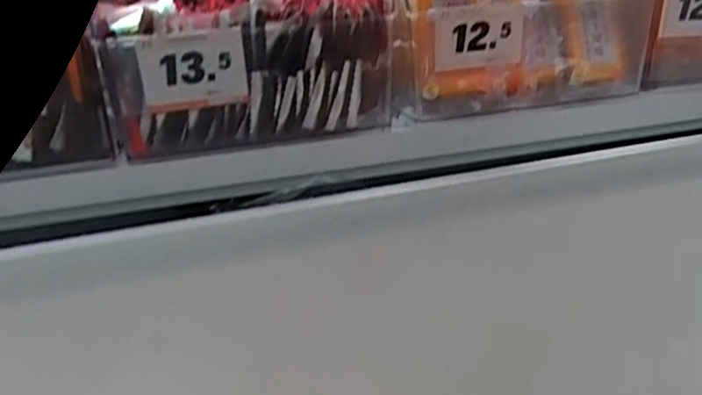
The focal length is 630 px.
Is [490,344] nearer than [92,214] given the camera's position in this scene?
No

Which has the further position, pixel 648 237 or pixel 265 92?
pixel 648 237

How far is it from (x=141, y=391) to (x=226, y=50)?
296mm

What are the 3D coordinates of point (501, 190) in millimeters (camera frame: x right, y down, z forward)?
(128, -6, 530)

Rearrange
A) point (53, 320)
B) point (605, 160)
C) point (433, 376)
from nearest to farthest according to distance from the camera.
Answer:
1. point (53, 320)
2. point (605, 160)
3. point (433, 376)

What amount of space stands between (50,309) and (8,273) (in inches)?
1.62

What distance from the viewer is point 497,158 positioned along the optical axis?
23.25 inches

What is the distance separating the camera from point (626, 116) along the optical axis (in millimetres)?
581

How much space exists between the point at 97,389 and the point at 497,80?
0.44 meters

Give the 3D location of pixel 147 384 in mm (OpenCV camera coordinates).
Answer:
(-173, 159, 533)

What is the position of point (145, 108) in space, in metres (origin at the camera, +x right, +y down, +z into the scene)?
(-0.165, -0.072, 0.502)

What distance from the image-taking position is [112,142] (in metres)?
0.52

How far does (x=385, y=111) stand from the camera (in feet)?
1.91

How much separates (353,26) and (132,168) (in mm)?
222

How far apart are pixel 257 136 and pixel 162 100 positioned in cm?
8.3

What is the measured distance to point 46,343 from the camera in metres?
0.49

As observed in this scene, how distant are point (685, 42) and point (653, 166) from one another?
5.33 inches

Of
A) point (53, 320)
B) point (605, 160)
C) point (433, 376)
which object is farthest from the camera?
point (433, 376)

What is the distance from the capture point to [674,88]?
0.61 metres

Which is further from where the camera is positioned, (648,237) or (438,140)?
(648,237)

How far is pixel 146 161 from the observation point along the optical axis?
0.52m

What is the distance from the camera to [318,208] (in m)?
0.49

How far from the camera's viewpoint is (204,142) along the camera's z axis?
0.53 metres
